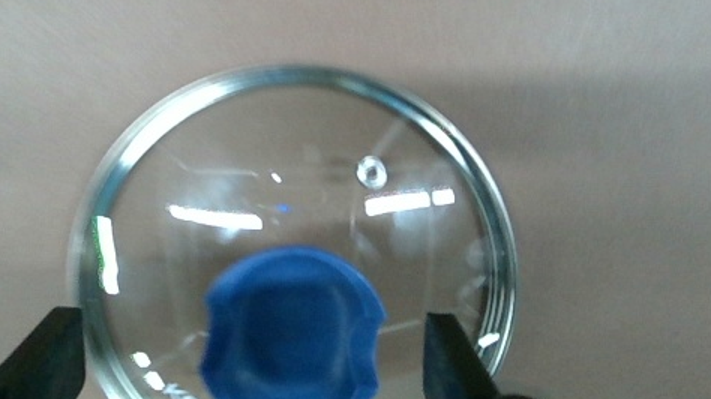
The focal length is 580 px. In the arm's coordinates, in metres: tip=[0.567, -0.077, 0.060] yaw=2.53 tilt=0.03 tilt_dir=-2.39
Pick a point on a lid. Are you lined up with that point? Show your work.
Lid: at (275, 225)
Going straight down, the gripper lands at: (256, 333)
Error right in the picture ≈ 0.004 m
Error up in the picture ≈ 0.019 m
Picture right, in the arm's axes = (cos(yaw), sin(yaw)) = (cos(2.53), sin(2.53)) = (-0.819, 0.574)
Picture up, in the arm's axes = (-sin(yaw), cos(yaw)) = (-0.574, -0.819)
Move = error right × picture right + error up × picture up = 0.004 × (-0.819, 0.574) + 0.019 × (-0.574, -0.819) = (-0.014, -0.013) m
Goal = tip + move = (0.567, -0.077) + (-0.014, -0.013) = (0.553, -0.090) m
Length of the move = √((-0.014)² + (-0.013)²) = 0.019 m
Lined up (within 0.02 m)? 0.019 < 0.02, so yes
